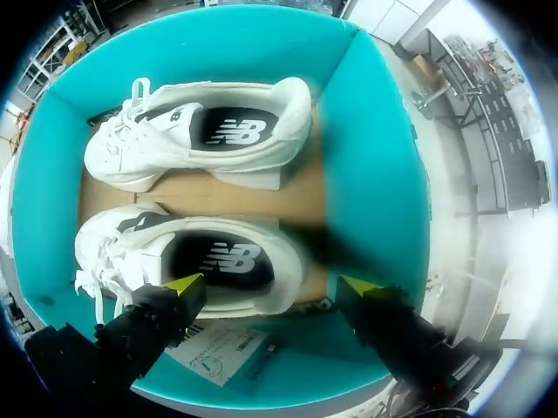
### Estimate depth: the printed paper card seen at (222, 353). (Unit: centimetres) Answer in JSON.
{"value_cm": 10.8}

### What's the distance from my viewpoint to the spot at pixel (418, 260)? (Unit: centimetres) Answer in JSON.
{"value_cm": 8.1}

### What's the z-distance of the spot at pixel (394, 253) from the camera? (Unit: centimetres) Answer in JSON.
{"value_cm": 10.2}

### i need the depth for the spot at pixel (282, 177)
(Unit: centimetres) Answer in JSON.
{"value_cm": 21.8}

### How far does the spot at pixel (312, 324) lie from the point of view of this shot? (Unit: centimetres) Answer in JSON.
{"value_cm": 15.8}

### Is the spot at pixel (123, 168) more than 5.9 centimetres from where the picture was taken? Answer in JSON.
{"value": true}

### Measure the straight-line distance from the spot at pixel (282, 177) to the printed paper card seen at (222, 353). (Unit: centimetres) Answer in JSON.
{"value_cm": 19.4}

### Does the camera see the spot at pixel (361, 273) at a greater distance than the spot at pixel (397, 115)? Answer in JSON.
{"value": true}

